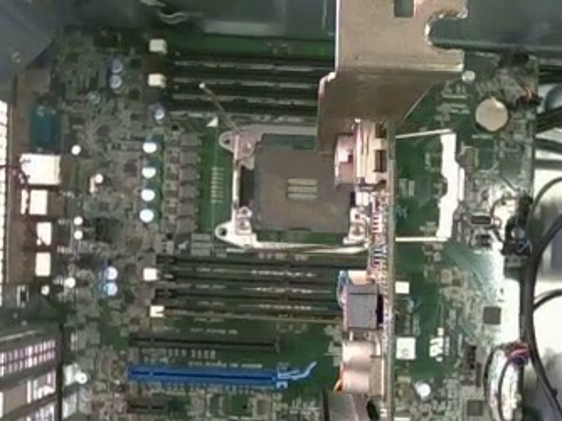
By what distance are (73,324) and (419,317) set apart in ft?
0.699

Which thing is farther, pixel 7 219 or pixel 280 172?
pixel 280 172

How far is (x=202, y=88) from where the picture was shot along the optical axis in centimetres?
41.5

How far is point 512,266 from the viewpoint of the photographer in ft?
1.317

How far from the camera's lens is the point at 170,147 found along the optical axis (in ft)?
1.363

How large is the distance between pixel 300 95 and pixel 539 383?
0.234 metres

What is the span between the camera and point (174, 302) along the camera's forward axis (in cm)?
40.4

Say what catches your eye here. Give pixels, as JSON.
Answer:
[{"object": "gpu", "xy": [362, 303]}]

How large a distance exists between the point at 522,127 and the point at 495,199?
0.048m

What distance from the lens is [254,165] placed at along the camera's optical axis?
412mm

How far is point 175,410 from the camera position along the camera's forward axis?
401 mm

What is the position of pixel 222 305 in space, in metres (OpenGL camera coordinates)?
(-0.035, -0.058, -0.405)

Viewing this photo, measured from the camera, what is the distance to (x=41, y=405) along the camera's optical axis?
378mm

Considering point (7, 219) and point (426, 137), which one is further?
point (426, 137)

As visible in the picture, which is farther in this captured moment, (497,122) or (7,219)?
(497,122)

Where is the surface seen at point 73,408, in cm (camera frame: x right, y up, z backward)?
(-12.8, -12.2, -40.6)

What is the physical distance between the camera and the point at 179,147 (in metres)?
0.415

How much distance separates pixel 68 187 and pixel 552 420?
332 mm
